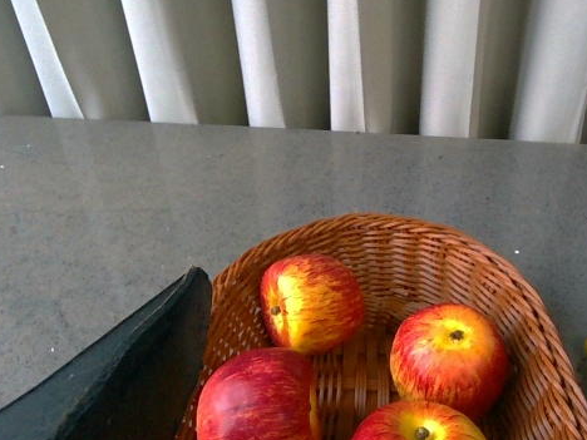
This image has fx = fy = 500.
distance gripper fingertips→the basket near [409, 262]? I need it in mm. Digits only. 300
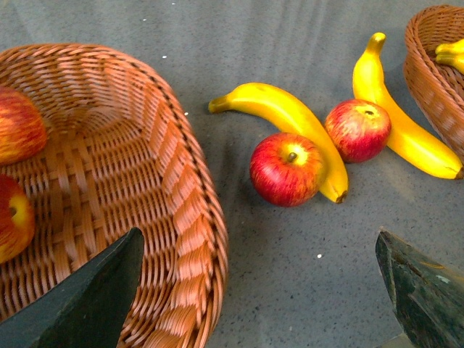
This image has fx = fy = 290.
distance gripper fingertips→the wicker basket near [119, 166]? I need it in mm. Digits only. 221
